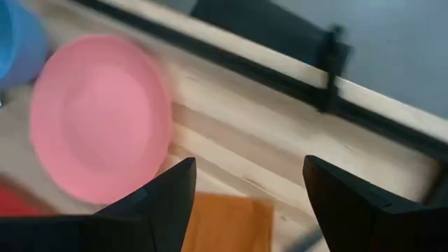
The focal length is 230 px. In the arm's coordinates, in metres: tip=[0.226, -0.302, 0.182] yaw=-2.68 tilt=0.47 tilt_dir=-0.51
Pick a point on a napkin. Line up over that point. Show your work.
Napkin: at (224, 224)
Spot straight below the gripper: (276, 144)
Error right in the image ~ -0.068 m
Error up in the image ~ -0.106 m
Image right, in the arm's axes = (cos(yaw), sin(yaw)) = (cos(-2.68), sin(-2.68)) = (-0.895, -0.445)
Image up, in the arm's axes = (-sin(yaw), cos(yaw)) = (0.445, -0.895)
Move = error right * image right + error up * image up = -0.068 * (-0.895, -0.445) + (-0.106) * (0.445, -0.895) = (0.014, 0.125) m
New position = tip + move = (0.226, -0.302) + (0.014, 0.125) = (0.240, -0.177) m
Distance to move = sqrt(0.014**2 + 0.125**2) = 0.126 m
Lined up already (within 0.02 m)? 0.126 >= 0.02, so no
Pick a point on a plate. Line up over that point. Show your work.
Plate: at (98, 115)
Spot straight below the gripper: (276, 144)
Error right in the image ~ -0.268 m
Error up in the image ~ 0.042 m
Image right, in the arm's axes = (cos(yaw), sin(yaw)) = (cos(-2.68), sin(-2.68)) = (-0.895, -0.445)
Image up, in the arm's axes = (-sin(yaw), cos(yaw)) = (0.445, -0.895)
Move = error right * image right + error up * image up = -0.268 * (-0.895, -0.445) + 0.042 * (0.445, -0.895) = (0.259, 0.082) m
New position = tip + move = (0.226, -0.302) + (0.259, 0.082) = (0.485, -0.220) m
Distance to move = sqrt(0.259**2 + 0.082**2) = 0.272 m
Lined up already (within 0.02 m)? 0.272 >= 0.02, so no
